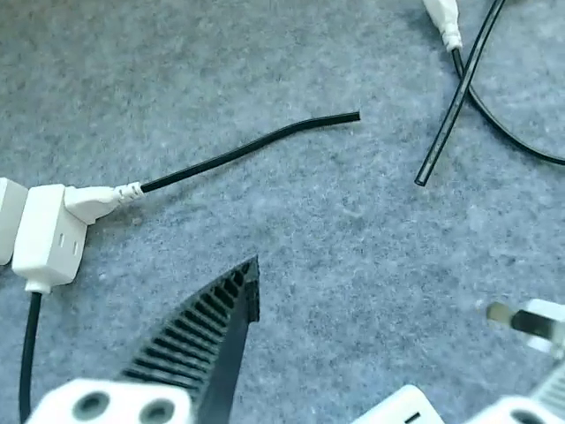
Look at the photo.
How far does the plugged-in socket located at (51,234) sit from the plug located at (12,193) (mm)? A rough figure will do. -> 58
Camera distance of the plugged-in socket located at (51,234) (mm)? A rough figure will do. -> 203
If you measured the plugged-in socket located at (51,234) with a tape, what would you get along its longest side (mm)? A rough figure will do. -> 56
